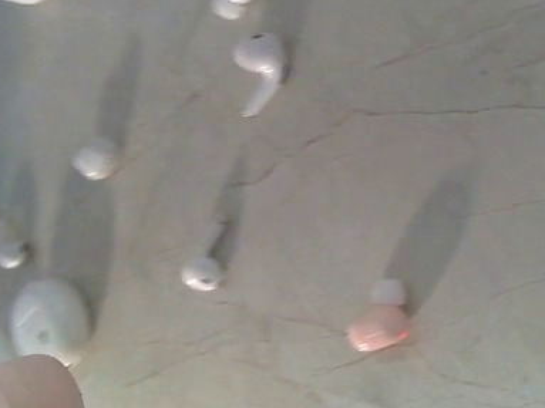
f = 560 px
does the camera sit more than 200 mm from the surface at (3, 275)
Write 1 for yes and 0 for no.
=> 1
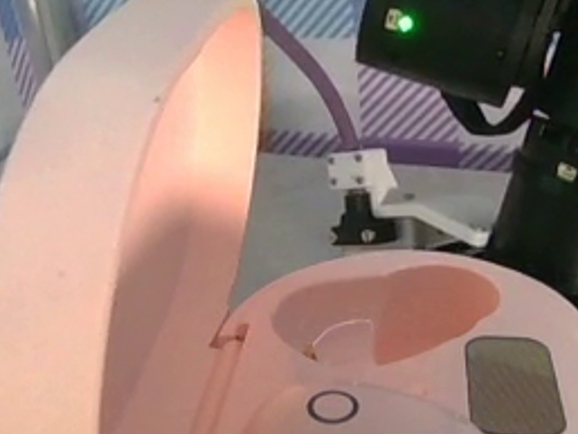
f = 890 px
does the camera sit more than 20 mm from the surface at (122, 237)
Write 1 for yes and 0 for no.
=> 1
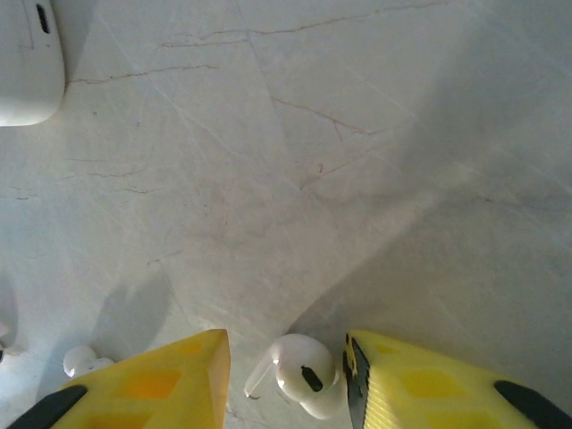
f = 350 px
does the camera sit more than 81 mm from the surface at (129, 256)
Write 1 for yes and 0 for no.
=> 1
